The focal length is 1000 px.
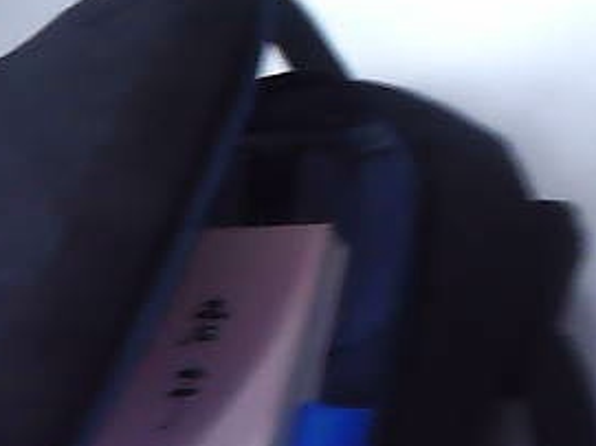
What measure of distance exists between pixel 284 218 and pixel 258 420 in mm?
80

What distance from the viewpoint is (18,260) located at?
314 millimetres

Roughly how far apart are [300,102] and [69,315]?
153 millimetres

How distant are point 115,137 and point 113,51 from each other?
4.5cm

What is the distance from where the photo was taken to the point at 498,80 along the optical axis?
46.2cm

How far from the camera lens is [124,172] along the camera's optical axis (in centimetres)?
30.5

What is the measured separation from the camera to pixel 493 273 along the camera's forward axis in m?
0.316

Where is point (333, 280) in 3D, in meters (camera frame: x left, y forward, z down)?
(-0.013, 0.375, 0.021)

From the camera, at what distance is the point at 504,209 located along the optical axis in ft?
1.085

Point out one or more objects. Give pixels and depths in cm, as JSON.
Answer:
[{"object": "backpack", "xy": [49, 201], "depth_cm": 32.0}, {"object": "book", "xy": [227, 394], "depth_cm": 37.1}]

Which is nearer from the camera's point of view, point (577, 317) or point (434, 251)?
point (434, 251)

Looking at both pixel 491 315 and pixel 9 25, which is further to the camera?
pixel 9 25

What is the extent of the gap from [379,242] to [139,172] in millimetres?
94

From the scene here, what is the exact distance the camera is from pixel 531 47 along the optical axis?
0.464 metres

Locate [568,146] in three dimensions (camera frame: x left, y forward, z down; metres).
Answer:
(-0.115, 0.422, -0.033)

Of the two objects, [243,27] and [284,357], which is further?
[284,357]

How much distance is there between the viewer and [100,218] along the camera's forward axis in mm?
299

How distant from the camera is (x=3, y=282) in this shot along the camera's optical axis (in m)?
0.313
